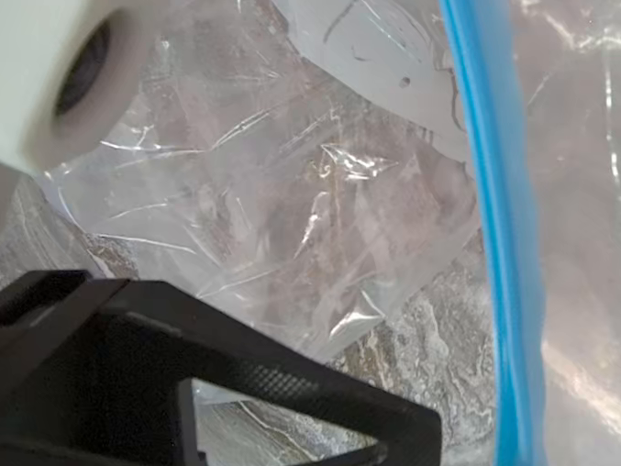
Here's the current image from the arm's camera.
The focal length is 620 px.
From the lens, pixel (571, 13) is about 197 millimetres away.
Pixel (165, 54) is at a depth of 365 millimetres.
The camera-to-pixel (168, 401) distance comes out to 162 millimetres.
